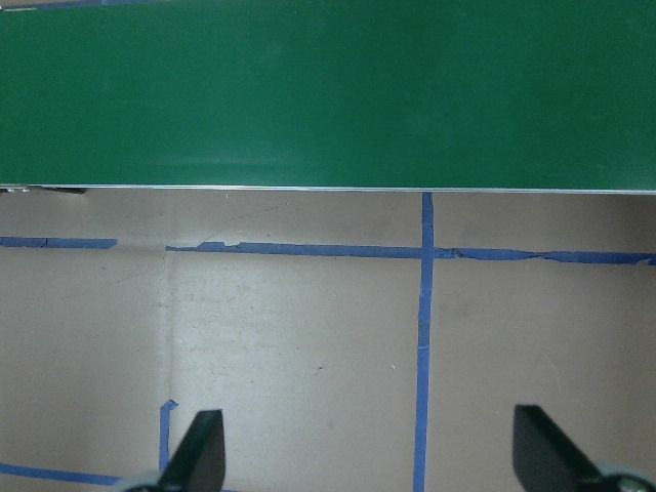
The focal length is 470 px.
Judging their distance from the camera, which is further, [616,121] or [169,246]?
[169,246]

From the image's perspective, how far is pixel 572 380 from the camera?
413mm

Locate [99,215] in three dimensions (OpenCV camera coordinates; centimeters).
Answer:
(-23.3, -3.0, 47.5)

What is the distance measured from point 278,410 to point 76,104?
32.5 cm

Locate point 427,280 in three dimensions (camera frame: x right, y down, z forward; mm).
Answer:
(87, 32, 429)

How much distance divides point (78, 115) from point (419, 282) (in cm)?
32.5

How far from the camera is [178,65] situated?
1.245ft

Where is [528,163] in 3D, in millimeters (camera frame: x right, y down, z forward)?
(141, -59, 341)

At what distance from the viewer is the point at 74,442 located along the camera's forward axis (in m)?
0.49

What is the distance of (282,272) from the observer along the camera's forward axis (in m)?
0.45

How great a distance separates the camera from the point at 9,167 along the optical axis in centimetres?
40.3

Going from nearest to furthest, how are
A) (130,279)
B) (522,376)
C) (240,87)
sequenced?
(240,87) → (522,376) → (130,279)

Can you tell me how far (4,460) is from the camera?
0.50 meters

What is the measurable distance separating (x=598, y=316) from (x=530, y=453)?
32.7 centimetres

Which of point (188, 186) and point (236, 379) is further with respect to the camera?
point (236, 379)

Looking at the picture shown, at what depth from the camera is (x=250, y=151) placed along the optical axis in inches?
14.62

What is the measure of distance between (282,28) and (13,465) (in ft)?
1.70

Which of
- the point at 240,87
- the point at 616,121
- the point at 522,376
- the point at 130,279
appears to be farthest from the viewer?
the point at 130,279

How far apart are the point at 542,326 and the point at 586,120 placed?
179mm

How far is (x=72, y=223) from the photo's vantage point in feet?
1.57

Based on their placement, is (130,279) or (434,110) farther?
(130,279)

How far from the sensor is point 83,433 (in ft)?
1.59

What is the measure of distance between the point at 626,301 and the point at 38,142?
0.52m
